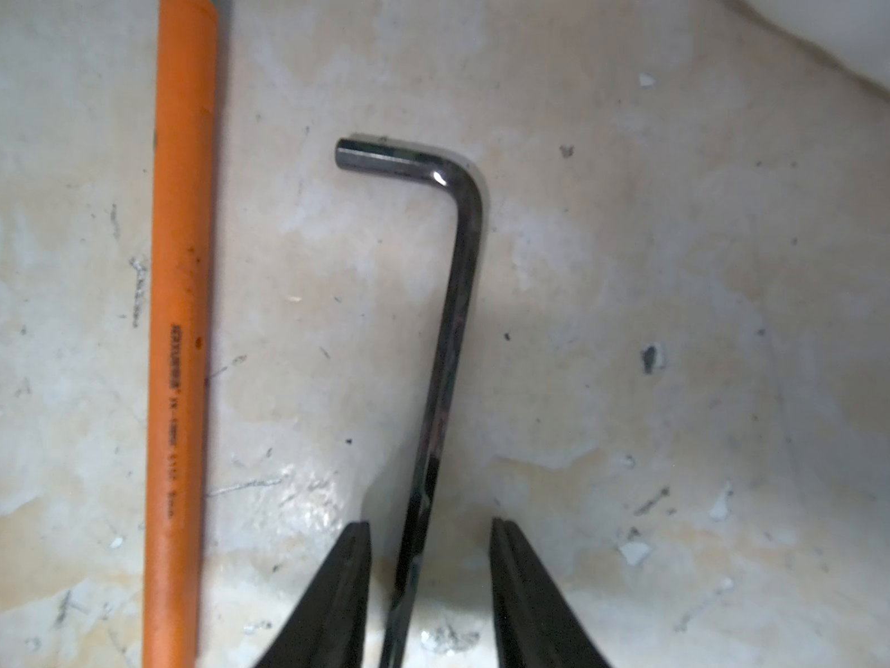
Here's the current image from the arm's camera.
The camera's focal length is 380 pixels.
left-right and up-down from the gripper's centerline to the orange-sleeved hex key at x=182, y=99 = 0.05 metres to the left; 0.09 metres up
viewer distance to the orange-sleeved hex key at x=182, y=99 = 0.08 metres
